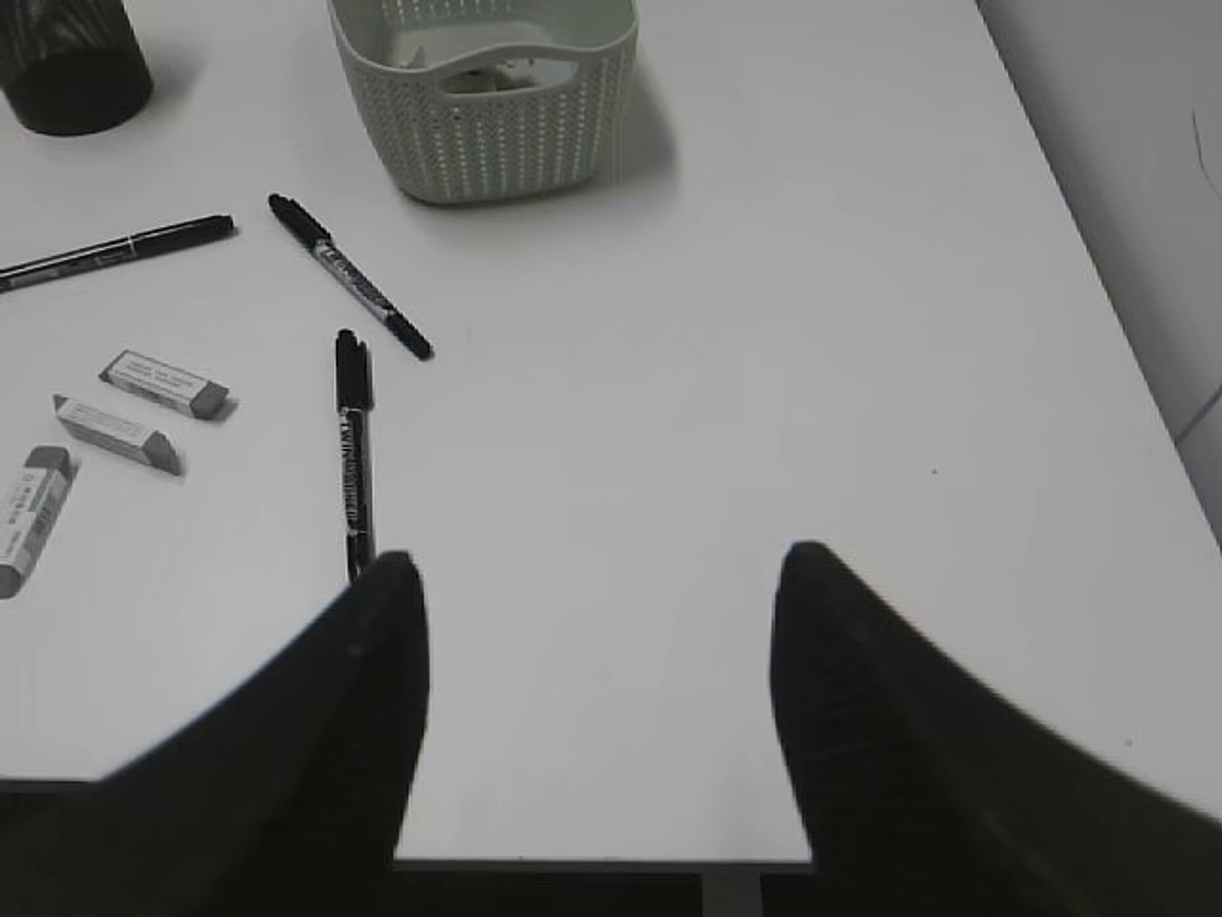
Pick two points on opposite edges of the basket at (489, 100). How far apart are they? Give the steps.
Actual size ~ 13.4 cm
Edges: (356, 102), (623, 102)
Apparent size = 623 - 356 = 267 px
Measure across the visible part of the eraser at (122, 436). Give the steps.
Actual size ~ 5.6 cm
Edges: (56, 412), (178, 457)
Apparent size = sqrt((178 - 56)**2 + (457 - 412)**2) = 130 px
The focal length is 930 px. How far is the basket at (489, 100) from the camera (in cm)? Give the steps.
Distance = focal length * actual size / apparent size = 930 * 13.4 / 267 = 46.7 cm
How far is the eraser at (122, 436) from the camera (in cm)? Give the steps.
Distance = focal length * actual size / apparent size = 930 * 5.6 / 130 = 40.1 cm
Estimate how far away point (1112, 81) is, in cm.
52.7
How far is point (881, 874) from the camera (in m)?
0.08
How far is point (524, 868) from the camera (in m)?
0.32
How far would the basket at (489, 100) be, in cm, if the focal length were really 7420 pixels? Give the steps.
Distance = focal length * actual size / apparent size = 7420 * 13.4 / 267 = 372.4 cm
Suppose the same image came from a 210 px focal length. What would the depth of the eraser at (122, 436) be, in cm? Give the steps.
Distance = focal length * actual size / apparent size = 210 * 5.6 / 130 = 9.0 cm
